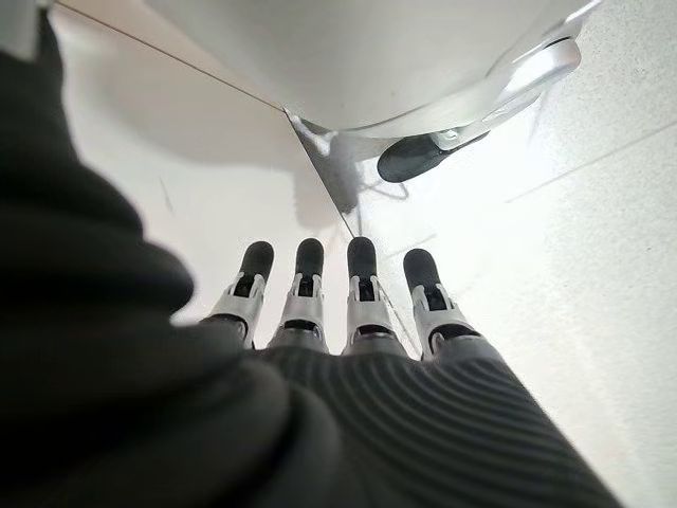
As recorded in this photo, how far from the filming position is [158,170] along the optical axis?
20.6cm

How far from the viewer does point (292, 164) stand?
478mm

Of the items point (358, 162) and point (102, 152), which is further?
point (358, 162)

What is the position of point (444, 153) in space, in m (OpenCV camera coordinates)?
(0.208, -0.129, 0.542)

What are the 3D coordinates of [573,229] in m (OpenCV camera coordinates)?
(0.400, -0.007, 0.529)

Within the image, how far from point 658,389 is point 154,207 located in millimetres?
753

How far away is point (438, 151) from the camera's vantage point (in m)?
0.538

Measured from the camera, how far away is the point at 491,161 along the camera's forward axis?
541 mm

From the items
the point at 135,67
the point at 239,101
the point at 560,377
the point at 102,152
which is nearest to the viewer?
the point at 102,152

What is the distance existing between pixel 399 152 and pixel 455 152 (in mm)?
91

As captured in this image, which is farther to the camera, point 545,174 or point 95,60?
point 545,174

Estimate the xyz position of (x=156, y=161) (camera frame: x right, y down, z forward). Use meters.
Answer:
(-0.099, -0.045, 0.208)

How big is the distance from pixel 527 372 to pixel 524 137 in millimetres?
388

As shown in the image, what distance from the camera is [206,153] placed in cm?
27.1

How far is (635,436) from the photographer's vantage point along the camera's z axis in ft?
1.768

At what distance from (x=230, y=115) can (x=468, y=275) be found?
0.459 m

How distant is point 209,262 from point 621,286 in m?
0.626

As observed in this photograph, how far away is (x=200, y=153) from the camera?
10.34 inches

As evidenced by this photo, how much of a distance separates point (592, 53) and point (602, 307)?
38.2cm

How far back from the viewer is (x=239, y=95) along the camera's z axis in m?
0.419

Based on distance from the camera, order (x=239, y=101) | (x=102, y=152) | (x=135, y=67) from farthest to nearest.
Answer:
(x=239, y=101)
(x=135, y=67)
(x=102, y=152)

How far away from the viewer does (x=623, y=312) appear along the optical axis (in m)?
0.529

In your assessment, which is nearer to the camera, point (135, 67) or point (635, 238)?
point (135, 67)
